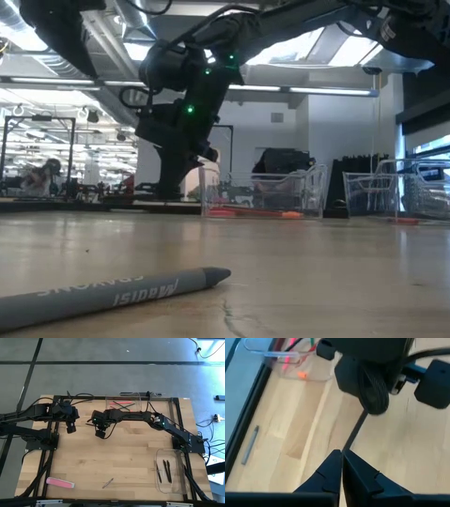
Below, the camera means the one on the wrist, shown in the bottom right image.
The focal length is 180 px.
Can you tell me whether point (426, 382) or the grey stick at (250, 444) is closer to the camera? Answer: Point (426, 382) is the nearer one.
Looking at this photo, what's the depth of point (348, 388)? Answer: Around 0.187 m.
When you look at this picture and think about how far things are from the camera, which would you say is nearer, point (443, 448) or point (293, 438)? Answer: The nearer one is point (443, 448).
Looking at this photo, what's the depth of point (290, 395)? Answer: It's roughly 0.393 m from the lens.
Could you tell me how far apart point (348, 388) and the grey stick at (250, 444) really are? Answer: About 0.283 m, straight-line.
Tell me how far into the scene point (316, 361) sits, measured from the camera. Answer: The camera is 0.408 m from point (316, 361).
